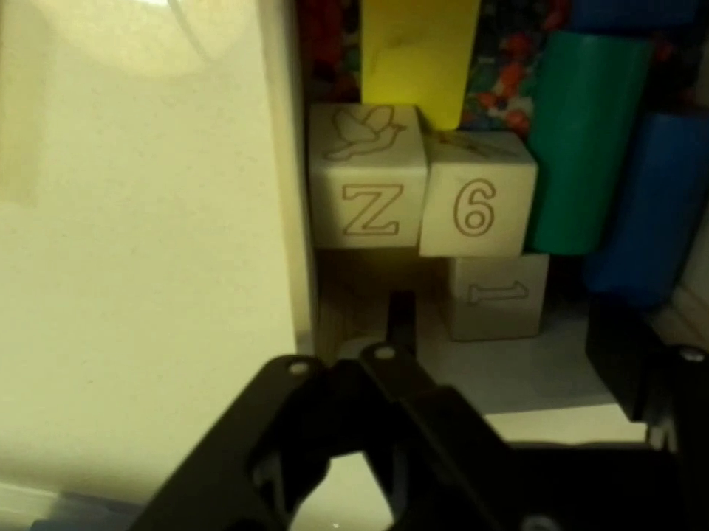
Query: In this picture, how far from the camera is the surface at column 528, row 145?
Result: 5.9 in
Query: What distance is the surface at column 157, row 33 from the camera at?
Result: 6.1 in
Query: ok so the surface at column 509, row 146 and the surface at column 96, row 500, which one is further away from the camera in this shot
Result: The surface at column 96, row 500
Query: what is distance of the surface at column 210, row 504 to the camera
Result: 3.2 in
Query: Estimate depth: the surface at column 413, row 259.
Result: 6.9 in
Query: What's the depth to the surface at column 581, row 425?
Result: 9.3 in
Query: Please determine how far apart the surface at column 413, row 259 and the surface at column 210, row 504 are.
Result: 4.3 in
